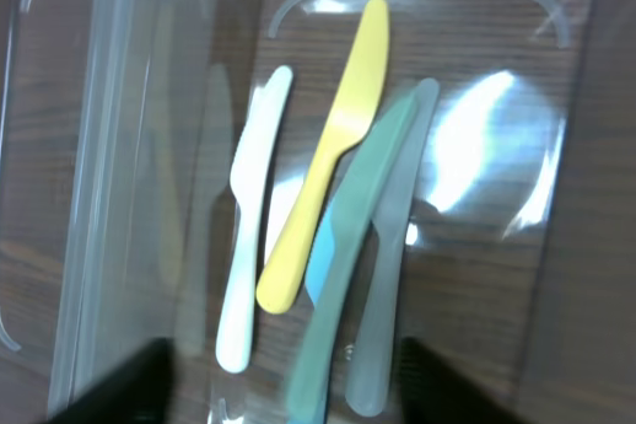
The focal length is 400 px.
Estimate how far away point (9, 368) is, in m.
0.30
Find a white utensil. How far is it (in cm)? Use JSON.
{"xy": [257, 140], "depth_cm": 21.7}
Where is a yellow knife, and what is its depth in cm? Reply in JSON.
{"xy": [355, 103], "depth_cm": 20.3}
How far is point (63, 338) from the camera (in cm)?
28.1
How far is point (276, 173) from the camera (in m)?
0.22
